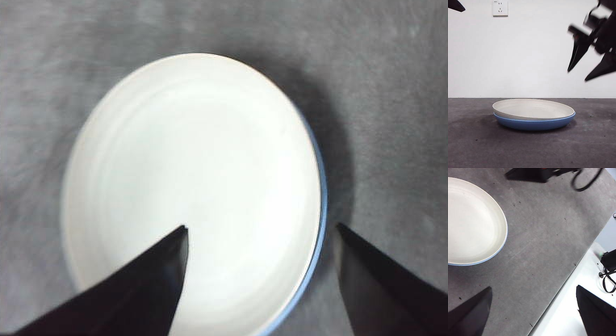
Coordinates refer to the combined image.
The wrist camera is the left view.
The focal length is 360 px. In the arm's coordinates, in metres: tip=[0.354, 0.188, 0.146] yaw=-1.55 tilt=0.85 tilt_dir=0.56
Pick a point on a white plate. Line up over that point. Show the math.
White plate: at (196, 190)
Spot straight below the gripper: (356, 253)
Gap right in the image: about -0.113 m
Gap up in the image: about 0.047 m
Image right, in the arm's axes = (cos(yaw), sin(yaw)) = (cos(-1.55), sin(-1.55)) = (0.021, -1.000)
Image up, in the arm's axes = (-sin(yaw), cos(yaw)) = (1.000, 0.021)
Move = gap right * image right + gap up * image up = -0.113 * (0.021, -1.000) + 0.047 * (1.000, 0.021) = (0.045, 0.114) m
Goal = tip + move = (0.354, 0.188) + (0.045, 0.114) = (0.399, 0.302) m
Length of the move = sqrt(0.045^2 + 0.114^2) = 0.123 m
Lined up already (within 0.02 m)? 0.123 >= 0.02, so no
